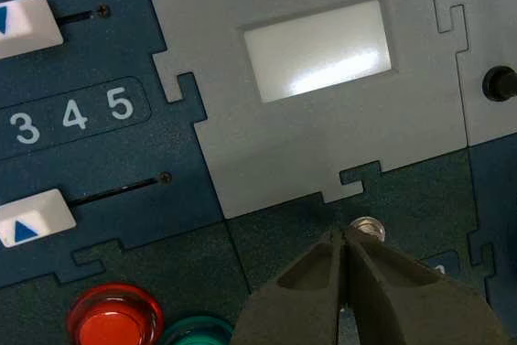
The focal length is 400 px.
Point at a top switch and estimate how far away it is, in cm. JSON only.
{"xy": [12, 25], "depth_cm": 10.5}
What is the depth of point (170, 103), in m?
0.133
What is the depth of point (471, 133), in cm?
15.8
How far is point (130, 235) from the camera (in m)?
0.141
